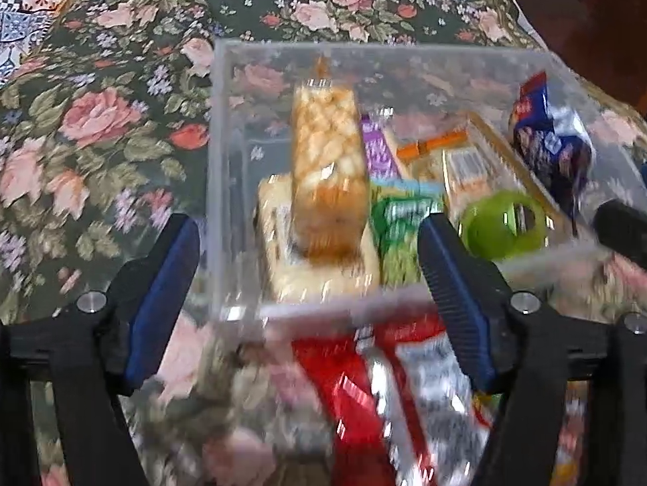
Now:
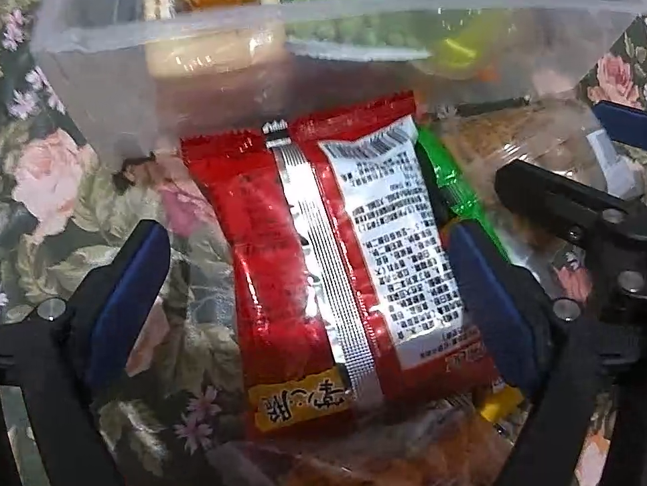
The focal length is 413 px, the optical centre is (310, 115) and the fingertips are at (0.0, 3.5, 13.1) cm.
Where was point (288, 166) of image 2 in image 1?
[374, 366]
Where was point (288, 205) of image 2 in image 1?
[374, 396]
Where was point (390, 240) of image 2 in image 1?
[441, 421]
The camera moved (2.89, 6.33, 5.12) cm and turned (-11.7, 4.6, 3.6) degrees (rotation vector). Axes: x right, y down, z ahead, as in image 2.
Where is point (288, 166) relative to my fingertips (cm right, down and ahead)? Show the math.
Same point in image 1: (374, 366)
Lens distortion: too large to triangulate
Depth by eye ≈ 12.9 cm
Right of the camera = (x - centre x) × depth / focal length = (288 - 310) × 12.9 / 413 = -0.7 cm
Down from the camera = (y - centre y) × depth / focal length = (166 - 115) × 12.9 / 413 = 1.6 cm
Offset = (right, down, depth) - fingertips = (-0.7, 1.6, 12.9) - (0.0, 3.5, 13.1) = (-0.7, -1.9, -0.2) cm
Would the fingertips close on that exact spot? no
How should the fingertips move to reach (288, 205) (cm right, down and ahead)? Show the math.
Same point in image 1: (374, 396)
Lens distortion: too large to triangulate
Depth by eye ≈ 12.1 cm
Right of the camera = (x - centre x) × depth / focal length = (288 - 310) × 12.1 / 413 = -0.6 cm
Down from the camera = (y - centre y) × depth / focal length = (205 - 115) × 12.1 / 413 = 2.6 cm
Offset = (right, down, depth) - fingertips = (-0.6, 2.6, 12.1) - (0.0, 3.5, 13.1) = (-0.6, -0.9, -1.0) cm
Would the fingertips close on that exact spot? maybe
